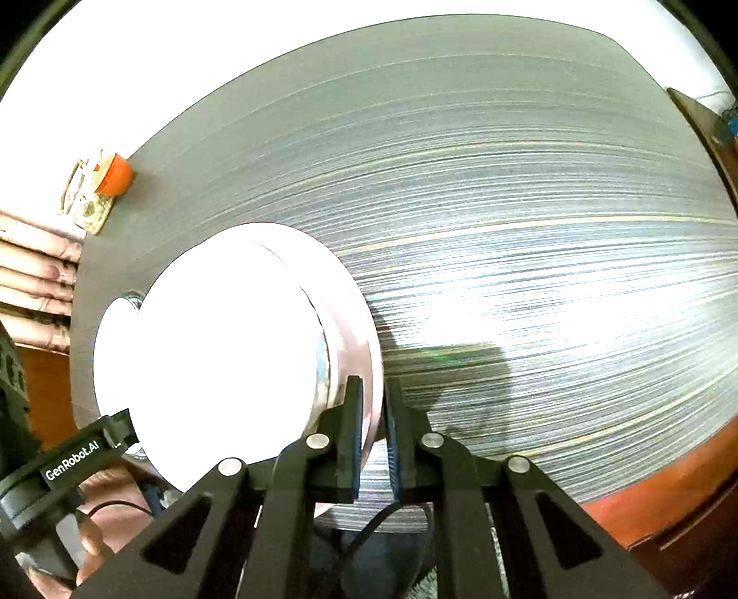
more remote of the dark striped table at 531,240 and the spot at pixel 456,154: spot at pixel 456,154
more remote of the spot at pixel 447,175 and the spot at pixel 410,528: spot at pixel 447,175
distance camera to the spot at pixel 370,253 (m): 0.174
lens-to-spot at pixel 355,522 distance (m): 0.148
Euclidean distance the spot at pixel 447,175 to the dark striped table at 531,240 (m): 0.070
